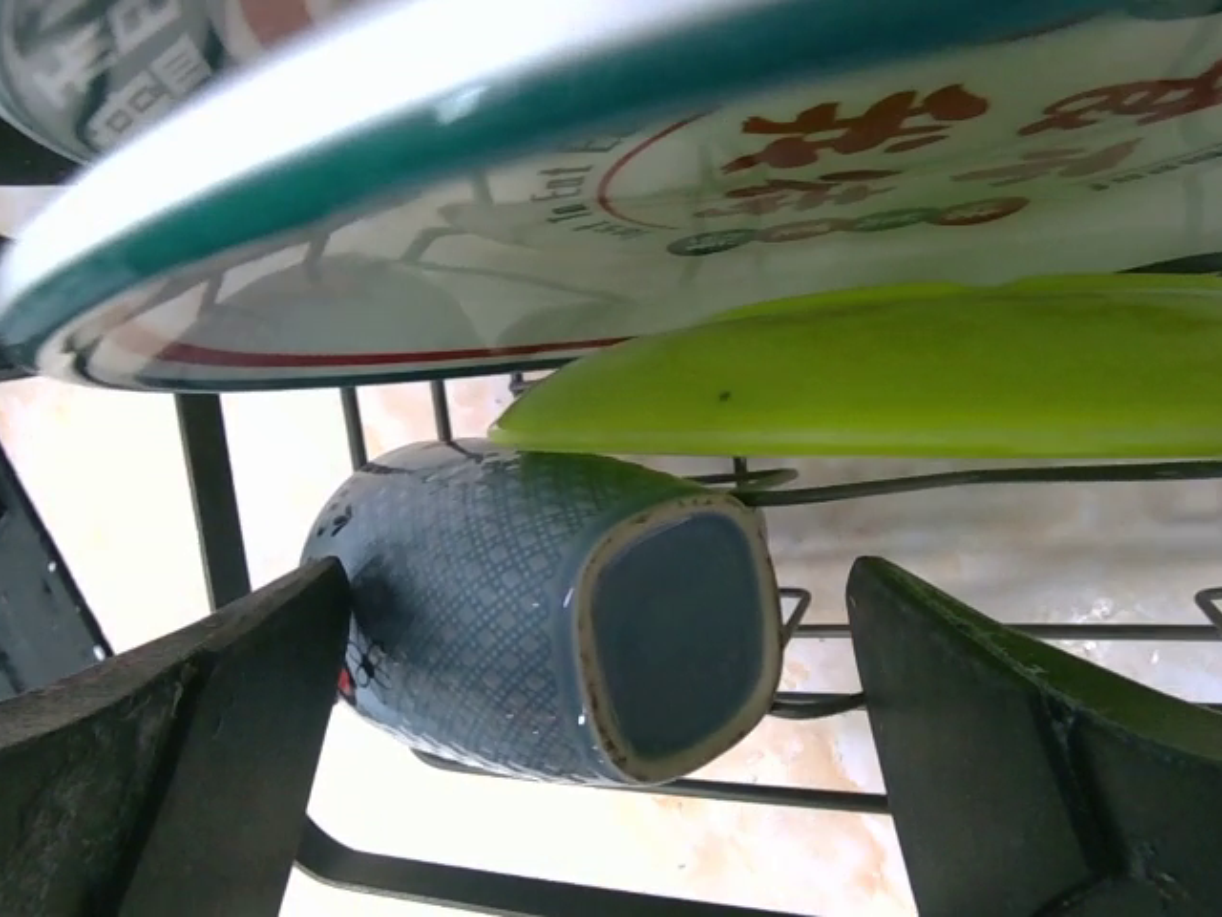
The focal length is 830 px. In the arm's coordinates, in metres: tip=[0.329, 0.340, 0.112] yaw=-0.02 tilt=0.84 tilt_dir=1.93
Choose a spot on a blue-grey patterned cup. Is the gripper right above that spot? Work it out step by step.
Blue-grey patterned cup: pixel (562, 658)
Where the gripper would land: (599, 578)
Offset right in the image ≈ 0.008 m (as if seen from straight overhead; perspective puts the point's pixel left of the landing spot)
Offset up in the image ≈ -0.004 m
Image right, in the arm's axes = (cos(yaw), sin(yaw)) = (cos(-0.02), sin(-0.02)) = (1.000, -0.020)
Image up, in the arm's axes = (-sin(yaw), cos(yaw)) = (0.020, 1.000)
Move = offset right · image right + offset up · image up = 0.008 · (1.000, -0.020) + (-0.004) · (0.020, 1.000) = (0.008, -0.004) m
New position = tip + move = (0.329, 0.340) + (0.008, -0.004) = (0.337, 0.336) m
Length of the move = √(0.008² + (-0.004)²) = 0.009 m
Lined up (within 0.02 m)? 0.009 < 0.02, so yes
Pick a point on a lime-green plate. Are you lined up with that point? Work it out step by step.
Lime-green plate: pixel (707, 400)
Where the gripper would land: (599, 578)
Offset right in the image ≈ 0.030 m
Offset up in the image ≈ 0.033 m
Image right, in the arm's axes = (cos(yaw), sin(yaw)) = (cos(-0.02), sin(-0.02)) = (1.000, -0.020)
Image up, in the arm's axes = (-sin(yaw), cos(yaw)) = (0.020, 1.000)
Move = offset right · image right + offset up · image up = 0.030 · (1.000, -0.020) + 0.033 · (0.020, 1.000) = (0.031, 0.032) m
New position = tip + move = (0.329, 0.340) + (0.031, 0.032) = (0.360, 0.372) m
Length of the move = √(0.031² + 0.032²) = 0.045 m
Lined up (within 0.02 m)? 0.045 ≥ 0.02, so no
